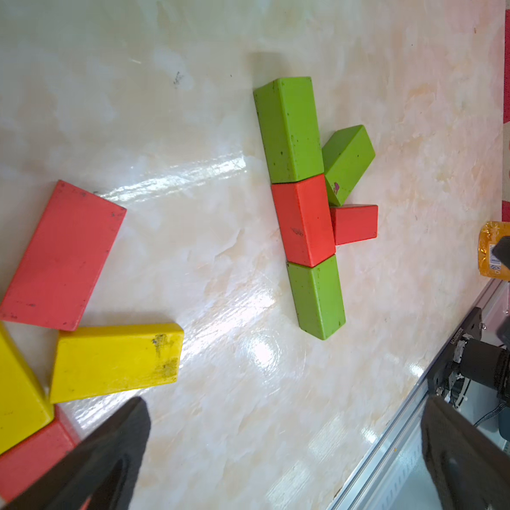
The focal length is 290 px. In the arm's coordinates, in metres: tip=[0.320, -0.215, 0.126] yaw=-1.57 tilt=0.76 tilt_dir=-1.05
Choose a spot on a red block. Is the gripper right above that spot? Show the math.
Red block: at (64, 257)
Spot straight below the gripper: (173, 315)
Gap right in the image ≈ -0.051 m
Gap up in the image ≈ 0.042 m
Image right, in the arm's axes = (cos(yaw), sin(yaw)) = (cos(-1.57), sin(-1.57)) = (0.001, -1.000)
Image up, in the arm's axes = (-sin(yaw), cos(yaw)) = (1.000, 0.001)
Move = gap right * image right + gap up * image up = -0.051 * (0.001, -1.000) + 0.042 * (1.000, 0.001) = (0.042, 0.051) m
New position = tip + move = (0.320, -0.215) + (0.042, 0.051) = (0.362, -0.164) m
Length of the move = sqrt(0.042^2 + 0.051^2) = 0.066 m
Lined up (within 0.02 m)? 0.066 >= 0.02, so no
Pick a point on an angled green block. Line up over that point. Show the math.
Angled green block: at (349, 153)
Spot straight below the gripper: (173, 315)
Gap right in the image ≈ 0.132 m
Gap up in the image ≈ 0.103 m
Image right, in the arm's axes = (cos(yaw), sin(yaw)) = (cos(-1.57), sin(-1.57)) = (0.001, -1.000)
Image up, in the arm's axes = (-sin(yaw), cos(yaw)) = (1.000, 0.001)
Move = gap right * image right + gap up * image up = 0.132 * (0.001, -1.000) + 0.103 * (1.000, 0.001) = (0.103, -0.132) m
New position = tip + move = (0.320, -0.215) + (0.103, -0.132) = (0.423, -0.347) m
Length of the move = sqrt(0.103^2 + (-0.132)^2) = 0.167 m
Lined up already (within 0.02 m)? 0.167 >= 0.02, so no
